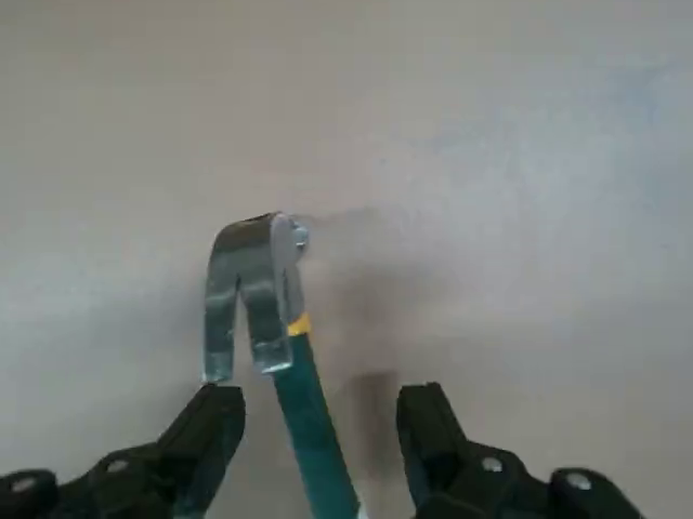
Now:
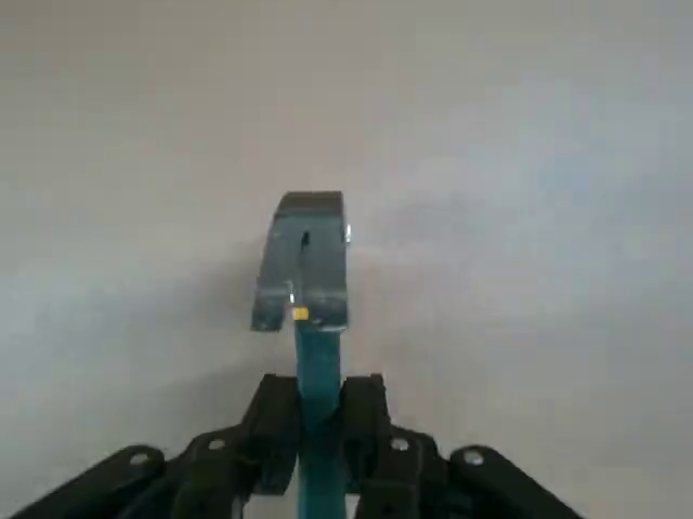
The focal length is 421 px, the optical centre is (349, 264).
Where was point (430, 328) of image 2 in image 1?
[499, 281]
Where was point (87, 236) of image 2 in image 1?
[76, 191]
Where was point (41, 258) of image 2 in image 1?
[23, 221]
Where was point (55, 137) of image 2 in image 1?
[33, 74]
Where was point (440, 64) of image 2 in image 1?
out of view
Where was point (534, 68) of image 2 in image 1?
out of view
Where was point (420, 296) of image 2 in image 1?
[485, 243]
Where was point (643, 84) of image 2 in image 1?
out of view
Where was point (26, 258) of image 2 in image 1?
[5, 222]
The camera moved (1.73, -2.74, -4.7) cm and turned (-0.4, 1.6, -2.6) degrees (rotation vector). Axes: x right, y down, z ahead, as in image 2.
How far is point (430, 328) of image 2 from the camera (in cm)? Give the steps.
Same point in image 1: (499, 281)
Lens distortion: small
Without the rotation = (499, 281) rotated by (0.4, -1.6, 2.6) degrees = (485, 284)
Disparity in x = 485 − 430 = 55 px
Pixels from centre = 485 − 349 = 136 px
Depth = (focal length × move right − pixels from centre × move ahead) / disparity = (421 × 1.73 − 136 × (-4.7)) / 55 = (728.33 − (-639.2)) / 55 = 1367.53 / 55 = 24.9 cm
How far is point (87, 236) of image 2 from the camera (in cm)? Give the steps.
Same point in image 1: (76, 191)
Lens distortion: small
Without the rotation = (76, 191) rotated by (0.4, -1.6, 2.6) degrees = (62, 174)
Disparity in y = 174 − 236 = -62 px
Pixels from centre = 174 − 264 = -90 px
Depth = (focal length × move down − pixels from centre × move ahead) / disparity = (421 × (-2.74) − (-90) × (-4.7)) / (-62) = (-1153.54 − 423) / (-62) = -1576.54 / (-62) = 25.4 cm
